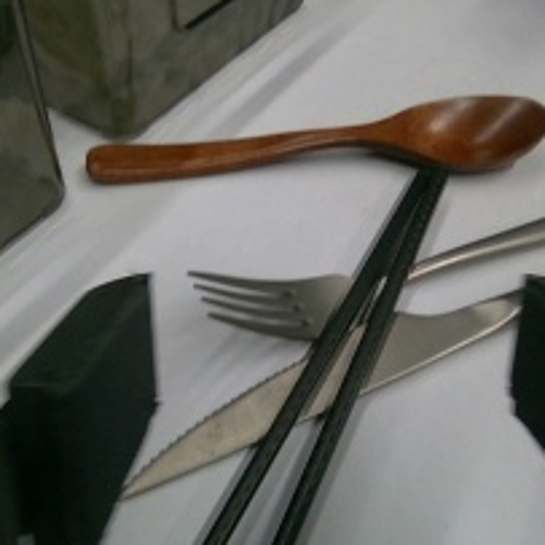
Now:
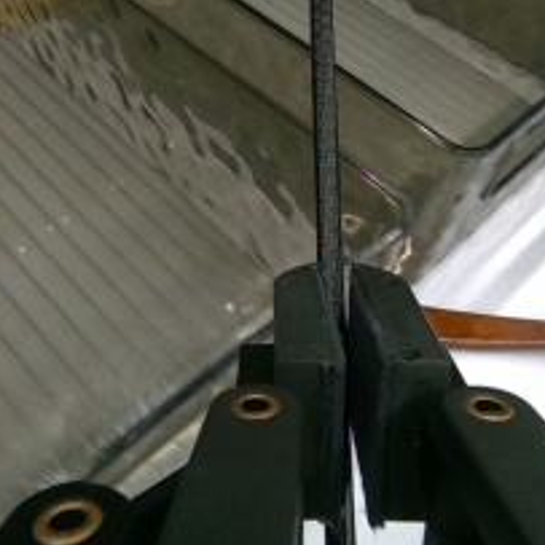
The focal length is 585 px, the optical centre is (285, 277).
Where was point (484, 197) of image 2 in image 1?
[179, 29]
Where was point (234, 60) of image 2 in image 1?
out of view
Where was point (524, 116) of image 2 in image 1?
out of view
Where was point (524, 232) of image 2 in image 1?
[255, 80]
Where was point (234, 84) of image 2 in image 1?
out of view
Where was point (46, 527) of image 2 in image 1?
on the gripper
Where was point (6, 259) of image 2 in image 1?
out of view
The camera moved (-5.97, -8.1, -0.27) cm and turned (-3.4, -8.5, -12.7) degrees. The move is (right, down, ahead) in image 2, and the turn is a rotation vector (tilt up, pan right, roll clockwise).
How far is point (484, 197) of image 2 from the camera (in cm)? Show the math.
In image 1: (179, 29)
Lens distortion: small
Corrected for the turn = (179, 29) rotated by (3.4, 8.5, 12.7) degrees = (326, -19)
Disparity in y = -19 - 197 = -216 px
Pixels from centre = -19 - 277 = -296 px
Depth = (focal length × move down - pixels from centre × move ahead) / disparity = (585 × (-8.1) - (-296) × (-0.27)) / (-216) = (-4738.5 - 79.92) / (-216) = -4818.42 / (-216) = 22.3 cm
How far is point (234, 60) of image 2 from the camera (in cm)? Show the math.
In image 1: out of view, so can't triangulate
Depth ≈ 21.9 cm
